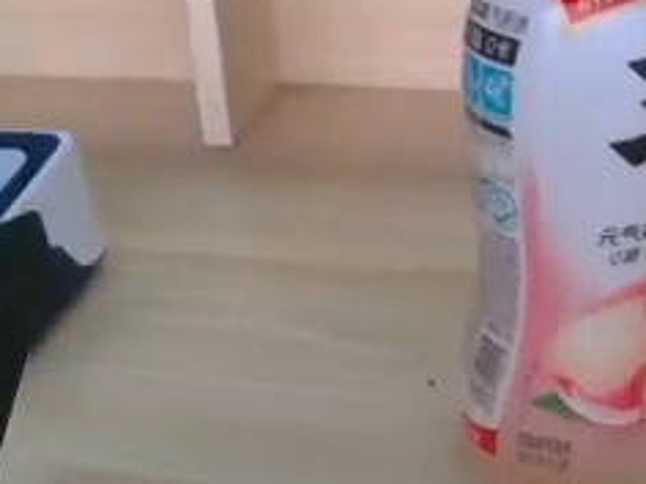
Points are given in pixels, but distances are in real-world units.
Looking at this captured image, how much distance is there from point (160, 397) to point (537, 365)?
163mm

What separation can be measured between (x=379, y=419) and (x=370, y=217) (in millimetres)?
149

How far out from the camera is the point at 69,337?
0.399 m

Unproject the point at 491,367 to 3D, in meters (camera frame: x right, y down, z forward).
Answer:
(0.053, 0.040, 0.278)

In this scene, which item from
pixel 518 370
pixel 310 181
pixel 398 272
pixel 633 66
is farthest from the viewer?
pixel 310 181

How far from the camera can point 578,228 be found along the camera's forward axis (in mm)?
233

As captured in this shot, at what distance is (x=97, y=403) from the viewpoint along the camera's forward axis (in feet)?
1.179

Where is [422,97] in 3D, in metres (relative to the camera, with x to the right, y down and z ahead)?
(0.065, -0.093, 0.587)

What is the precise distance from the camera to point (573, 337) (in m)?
0.255

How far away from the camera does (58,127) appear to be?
1.966ft

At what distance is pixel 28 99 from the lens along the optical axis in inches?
25.45

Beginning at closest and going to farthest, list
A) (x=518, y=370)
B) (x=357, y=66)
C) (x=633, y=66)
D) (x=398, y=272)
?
(x=633, y=66) < (x=518, y=370) < (x=398, y=272) < (x=357, y=66)

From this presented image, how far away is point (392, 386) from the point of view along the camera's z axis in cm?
35.5

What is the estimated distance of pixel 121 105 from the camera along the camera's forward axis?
0.621m

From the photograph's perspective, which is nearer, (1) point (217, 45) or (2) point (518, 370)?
(2) point (518, 370)

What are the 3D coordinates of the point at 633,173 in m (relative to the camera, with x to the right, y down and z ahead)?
(0.078, -0.017, 0.223)

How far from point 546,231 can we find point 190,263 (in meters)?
0.241

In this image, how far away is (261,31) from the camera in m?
0.590

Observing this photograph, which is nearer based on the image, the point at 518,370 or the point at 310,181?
the point at 518,370

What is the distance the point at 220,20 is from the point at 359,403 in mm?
276

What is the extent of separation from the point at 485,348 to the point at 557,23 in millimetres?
109

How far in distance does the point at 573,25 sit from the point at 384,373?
18.8 cm

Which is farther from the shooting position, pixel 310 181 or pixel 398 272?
pixel 310 181
